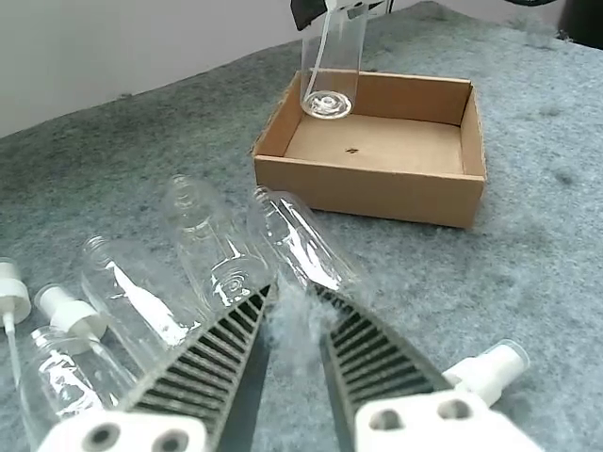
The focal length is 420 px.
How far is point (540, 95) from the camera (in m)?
0.435
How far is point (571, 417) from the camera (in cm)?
19.7
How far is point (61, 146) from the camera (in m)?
0.382
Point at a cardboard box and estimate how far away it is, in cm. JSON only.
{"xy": [402, 159], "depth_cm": 35.3}
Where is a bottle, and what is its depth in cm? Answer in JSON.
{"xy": [227, 270], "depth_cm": 26.9}
